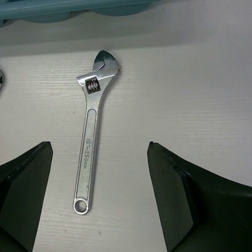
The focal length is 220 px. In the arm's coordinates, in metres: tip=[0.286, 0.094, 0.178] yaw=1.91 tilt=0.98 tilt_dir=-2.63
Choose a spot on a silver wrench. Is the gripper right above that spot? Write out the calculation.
Silver wrench: pixel (92, 133)
Spot straight below the gripper: (130, 142)
Gap right in the image ≈ -0.055 m
Gap up in the image ≈ 0.013 m
Image right, in the arm's axes = (cos(yaw), sin(yaw)) = (cos(1.91), sin(1.91)) = (-0.333, 0.943)
Image up, in the arm's axes = (-sin(yaw), cos(yaw)) = (-0.943, -0.333)
Move = gap right × image right + gap up × image up = -0.055 × (-0.333, 0.943) + 0.013 × (-0.943, -0.333) = (0.006, -0.056) m
Goal = tip + move = (0.286, 0.094) + (0.006, -0.056) = (0.292, 0.038) m
Distance to move = √(0.006² + (-0.056)²) = 0.056 m
Lined up (within 0.02 m)? 0.056 ≥ 0.02, so no
